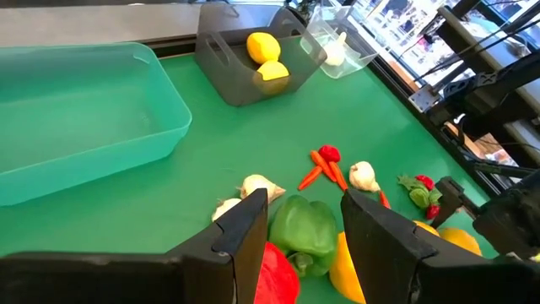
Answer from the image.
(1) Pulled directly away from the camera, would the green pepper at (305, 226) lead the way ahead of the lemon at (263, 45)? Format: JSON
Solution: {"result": "no"}
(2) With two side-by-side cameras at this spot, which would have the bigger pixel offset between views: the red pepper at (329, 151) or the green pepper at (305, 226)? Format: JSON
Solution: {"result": "the green pepper"}
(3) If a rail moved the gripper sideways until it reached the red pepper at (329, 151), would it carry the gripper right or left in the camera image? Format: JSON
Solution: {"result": "right"}
